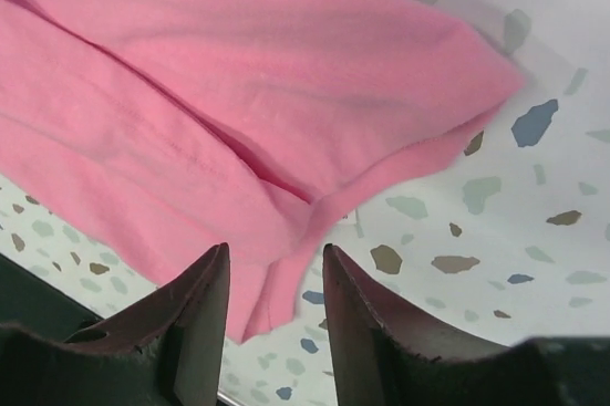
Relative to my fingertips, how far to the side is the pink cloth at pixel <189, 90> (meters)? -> 0.041 meters left.
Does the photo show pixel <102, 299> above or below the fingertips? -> In the photo, pixel <102, 299> is below the fingertips.
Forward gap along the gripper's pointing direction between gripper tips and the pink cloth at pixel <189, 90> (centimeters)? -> 9.2 centimeters in the pointing direction.
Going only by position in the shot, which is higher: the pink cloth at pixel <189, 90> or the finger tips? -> In the shot, the pink cloth at pixel <189, 90> appears higher than the finger tips.
